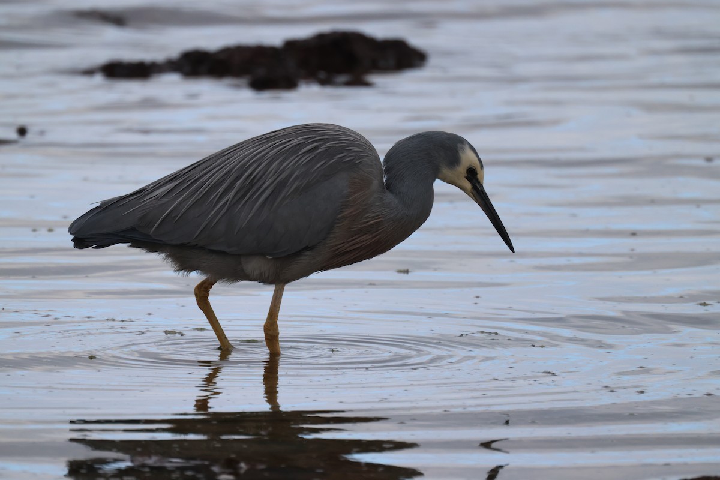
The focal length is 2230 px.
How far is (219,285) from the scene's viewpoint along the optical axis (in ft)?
57.6

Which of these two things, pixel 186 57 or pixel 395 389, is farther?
pixel 186 57

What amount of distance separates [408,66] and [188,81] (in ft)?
21.1

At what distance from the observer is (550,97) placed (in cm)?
3503

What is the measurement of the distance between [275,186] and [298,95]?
21962 millimetres

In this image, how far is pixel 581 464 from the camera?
980cm

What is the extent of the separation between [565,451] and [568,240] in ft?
30.7

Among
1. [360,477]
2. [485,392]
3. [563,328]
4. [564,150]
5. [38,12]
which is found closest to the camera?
[360,477]

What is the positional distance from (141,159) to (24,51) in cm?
2109

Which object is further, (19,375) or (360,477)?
(19,375)

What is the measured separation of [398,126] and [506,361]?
664 inches

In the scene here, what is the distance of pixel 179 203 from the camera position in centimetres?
1390

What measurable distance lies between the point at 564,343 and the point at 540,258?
446cm

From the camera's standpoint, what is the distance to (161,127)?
30156 millimetres

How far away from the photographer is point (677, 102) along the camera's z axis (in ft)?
108

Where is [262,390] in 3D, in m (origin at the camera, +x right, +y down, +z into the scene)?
(-0.52, 0.81, 11.99)

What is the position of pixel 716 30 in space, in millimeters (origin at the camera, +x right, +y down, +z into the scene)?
(8639, -5073, 54125)

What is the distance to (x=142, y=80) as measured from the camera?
3953cm

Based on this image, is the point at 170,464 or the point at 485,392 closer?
the point at 170,464

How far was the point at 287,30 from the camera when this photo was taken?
191ft

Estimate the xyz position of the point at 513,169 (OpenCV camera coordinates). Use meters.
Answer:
(1.73, -0.79, 25.16)

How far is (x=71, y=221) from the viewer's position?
1987cm

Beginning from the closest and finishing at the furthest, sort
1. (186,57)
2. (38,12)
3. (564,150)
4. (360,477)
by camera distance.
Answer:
(360,477), (564,150), (186,57), (38,12)
